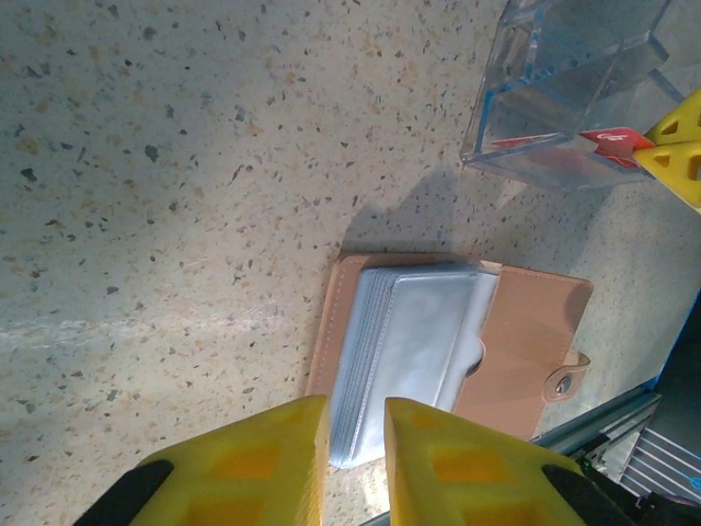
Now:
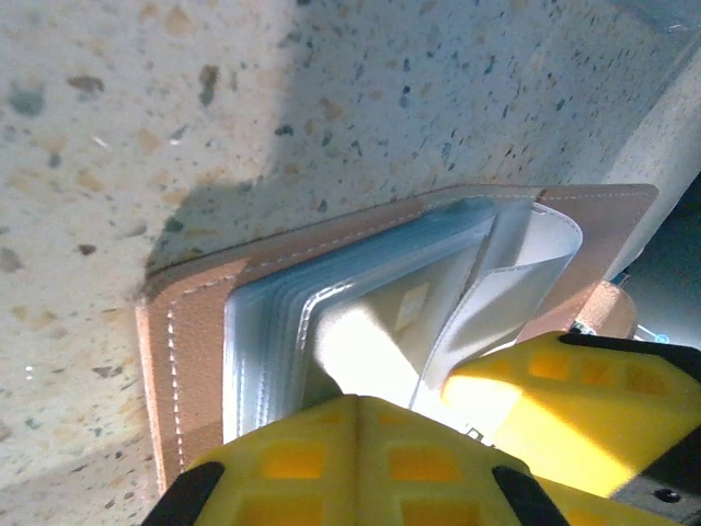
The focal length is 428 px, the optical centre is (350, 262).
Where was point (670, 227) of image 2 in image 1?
[688, 346]
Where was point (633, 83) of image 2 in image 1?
[558, 212]
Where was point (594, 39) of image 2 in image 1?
[514, 189]
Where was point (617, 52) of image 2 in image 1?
[534, 195]
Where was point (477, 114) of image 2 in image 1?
[452, 219]
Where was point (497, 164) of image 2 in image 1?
[470, 247]
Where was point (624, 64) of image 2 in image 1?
[544, 201]
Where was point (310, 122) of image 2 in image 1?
[382, 215]
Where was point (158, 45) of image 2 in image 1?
[345, 190]
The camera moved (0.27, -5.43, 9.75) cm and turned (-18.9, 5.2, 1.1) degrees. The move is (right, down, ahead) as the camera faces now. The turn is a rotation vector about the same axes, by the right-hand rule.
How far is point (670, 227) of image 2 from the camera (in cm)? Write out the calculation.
Same point in image 1: (688, 346)
Lens distortion: small
Without the rotation = (688, 346) rotated by (18.9, -5.2, -1.1) degrees = (627, 197)
Parallax in x = 627 - 670 = -43 px
Pixels from centre = 627 - 350 = 277 px
Depth = (focal length * move right - pixels from centre * move ahead) / parallax = (428 * 0.27 - 277 * 9.75) / (-43) = (115.56 - 2700.75) / (-43) = -2585.19 / (-43) = 60.1 cm
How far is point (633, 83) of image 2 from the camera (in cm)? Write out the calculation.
Same point in image 1: (558, 212)
Lens distortion: small
Without the rotation = (558, 212) rotated by (18.9, -5.2, -1.1) degrees = (527, 59)
Parallax in x = 527 - 633 = -106 px
Pixels from centre = 527 - 350 = 177 px
Depth = (focal length * move right - pixels from centre * move ahead) / parallax = (428 * 0.27 - 177 * 9.75) / (-106) = (115.56 - 1725.75) / (-106) = -1610.19 / (-106) = 15.2 cm
